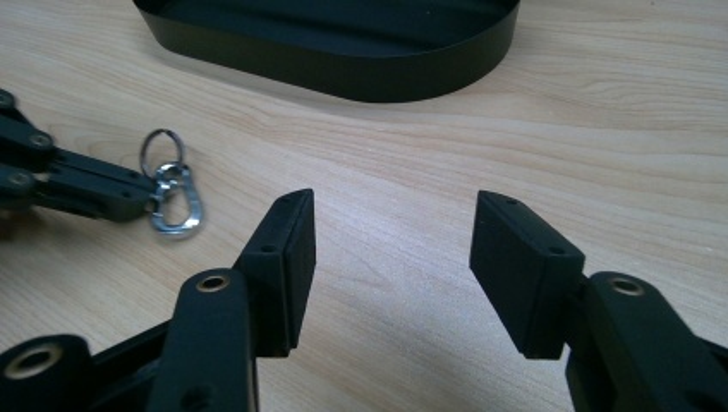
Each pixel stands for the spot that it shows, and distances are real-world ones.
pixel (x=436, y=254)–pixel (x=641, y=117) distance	0.130 metres
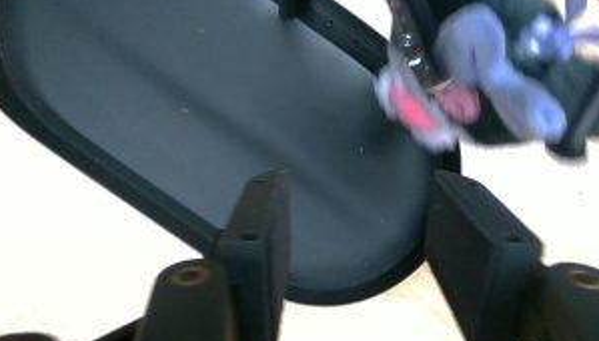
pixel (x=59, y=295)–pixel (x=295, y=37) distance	0.212 metres
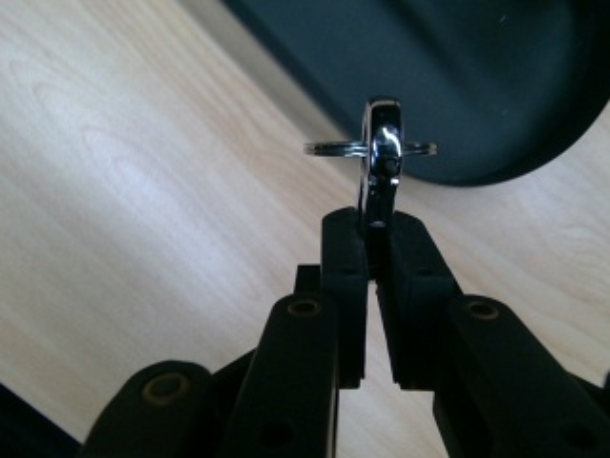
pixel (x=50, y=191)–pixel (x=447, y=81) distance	0.213 metres
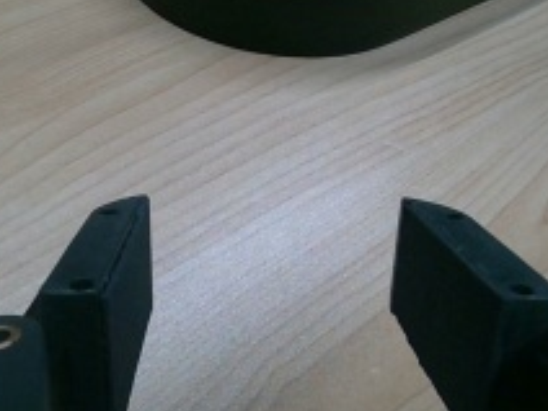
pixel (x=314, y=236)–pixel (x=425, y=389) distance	0.052 metres
